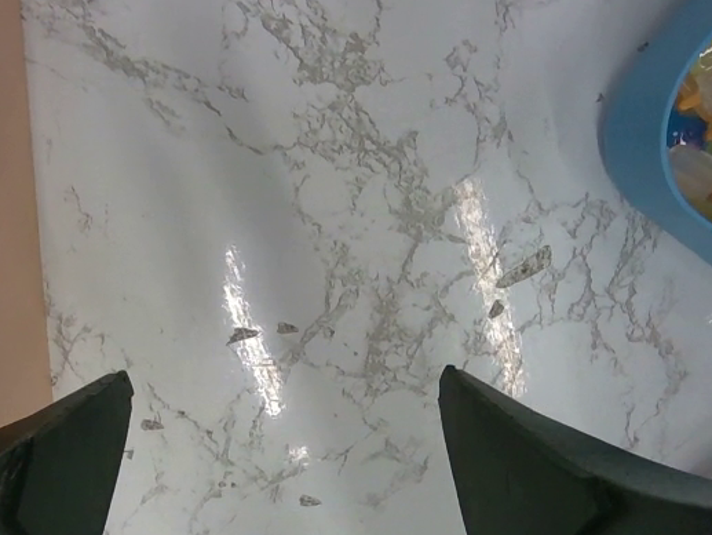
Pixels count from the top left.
tool tip to the blue tray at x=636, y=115 along axis: 4 inches
fingertip-to-blue tray lateral offset: 5 inches to the right
